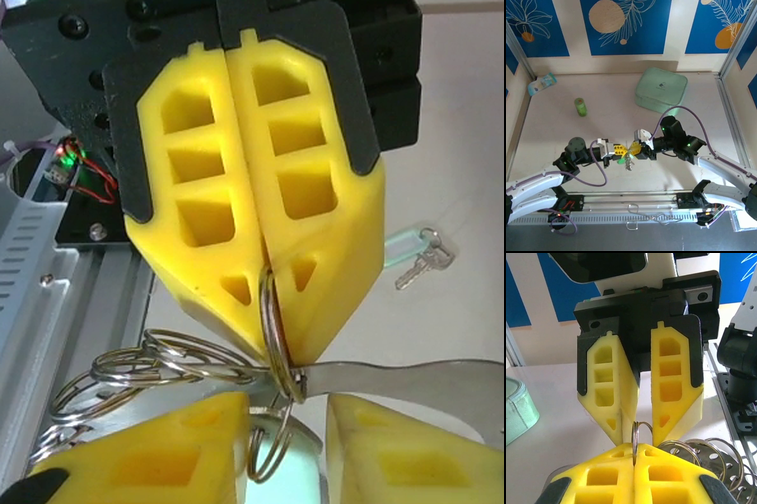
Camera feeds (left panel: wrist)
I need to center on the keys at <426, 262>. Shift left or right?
right
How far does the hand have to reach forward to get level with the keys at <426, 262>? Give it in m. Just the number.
0.247
